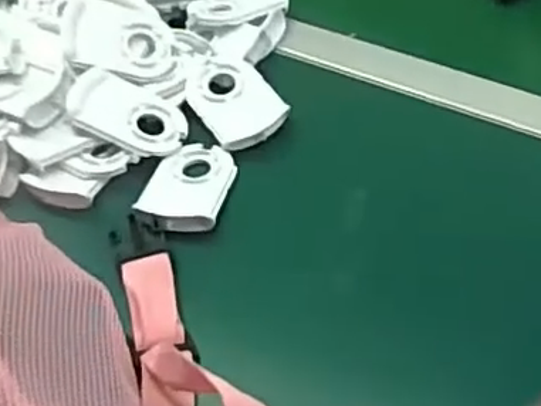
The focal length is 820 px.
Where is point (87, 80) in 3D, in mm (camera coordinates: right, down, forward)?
(-135, -90, 645)

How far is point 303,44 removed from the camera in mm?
704

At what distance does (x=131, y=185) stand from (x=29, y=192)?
75 millimetres

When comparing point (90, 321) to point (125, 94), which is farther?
point (125, 94)

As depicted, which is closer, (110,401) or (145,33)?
(110,401)

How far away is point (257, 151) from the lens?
63.0cm

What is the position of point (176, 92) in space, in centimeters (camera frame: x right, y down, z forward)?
(-7.1, -8.4, 65.8)

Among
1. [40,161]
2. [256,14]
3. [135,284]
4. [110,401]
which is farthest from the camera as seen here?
[256,14]

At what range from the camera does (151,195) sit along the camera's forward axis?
0.596 m

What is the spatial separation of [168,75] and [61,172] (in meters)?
0.116

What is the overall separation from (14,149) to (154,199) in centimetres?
11.4

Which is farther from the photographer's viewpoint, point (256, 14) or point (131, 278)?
point (256, 14)

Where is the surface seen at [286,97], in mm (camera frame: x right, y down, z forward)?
(13, -83, 659)

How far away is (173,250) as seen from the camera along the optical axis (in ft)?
1.868

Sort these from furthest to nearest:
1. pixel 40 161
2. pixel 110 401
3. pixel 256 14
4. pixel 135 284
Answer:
pixel 256 14
pixel 40 161
pixel 135 284
pixel 110 401

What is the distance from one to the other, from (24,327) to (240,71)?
28.6cm

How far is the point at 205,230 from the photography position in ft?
1.914

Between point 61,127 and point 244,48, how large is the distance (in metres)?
0.154

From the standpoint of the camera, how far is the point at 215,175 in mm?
613

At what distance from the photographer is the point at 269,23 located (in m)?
0.704

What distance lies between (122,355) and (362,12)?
0.656m

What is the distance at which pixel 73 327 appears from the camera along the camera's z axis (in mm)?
476

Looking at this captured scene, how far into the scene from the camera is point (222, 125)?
25.10 inches
